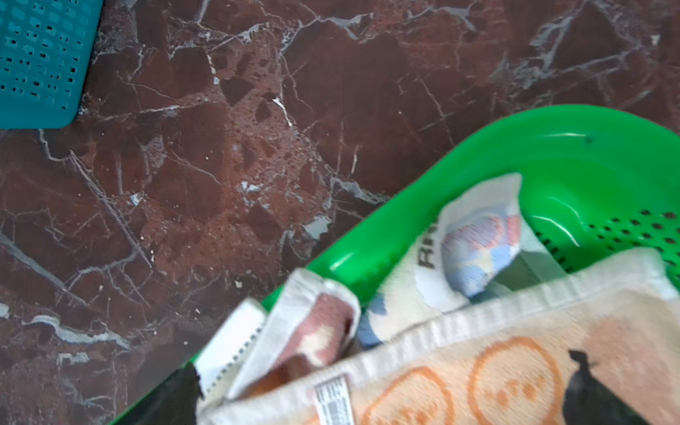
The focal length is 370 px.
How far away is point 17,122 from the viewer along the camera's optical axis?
12.52 inches

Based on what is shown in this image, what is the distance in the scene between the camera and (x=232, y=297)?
1.003ft

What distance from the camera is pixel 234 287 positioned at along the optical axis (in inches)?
12.02

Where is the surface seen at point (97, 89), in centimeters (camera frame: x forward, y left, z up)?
(36.2, 22.6, 11.0)

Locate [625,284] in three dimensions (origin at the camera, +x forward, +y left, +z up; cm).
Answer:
(16.9, -13.9, -3.3)

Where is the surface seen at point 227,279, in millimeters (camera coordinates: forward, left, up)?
(308, 88, -48)

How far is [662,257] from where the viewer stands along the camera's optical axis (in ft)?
0.525

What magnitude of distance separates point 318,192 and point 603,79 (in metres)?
0.207

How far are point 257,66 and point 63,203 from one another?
225mm

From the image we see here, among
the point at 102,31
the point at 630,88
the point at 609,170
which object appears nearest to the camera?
the point at 609,170

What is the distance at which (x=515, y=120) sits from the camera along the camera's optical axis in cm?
14.8

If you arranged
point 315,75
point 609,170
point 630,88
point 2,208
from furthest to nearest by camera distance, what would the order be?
point 2,208, point 315,75, point 630,88, point 609,170

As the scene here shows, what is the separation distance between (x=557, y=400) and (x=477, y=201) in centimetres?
10.9

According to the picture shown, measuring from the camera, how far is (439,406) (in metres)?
0.198

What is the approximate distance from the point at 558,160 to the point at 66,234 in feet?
1.342

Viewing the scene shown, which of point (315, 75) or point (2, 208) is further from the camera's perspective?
point (2, 208)

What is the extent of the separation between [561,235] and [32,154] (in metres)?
0.473

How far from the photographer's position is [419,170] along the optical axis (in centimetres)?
25.6

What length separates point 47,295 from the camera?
37.4 centimetres

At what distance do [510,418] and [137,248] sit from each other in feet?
1.009

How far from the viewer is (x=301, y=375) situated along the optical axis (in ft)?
0.600

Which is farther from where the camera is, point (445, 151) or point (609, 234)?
point (445, 151)

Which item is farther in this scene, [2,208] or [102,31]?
[2,208]
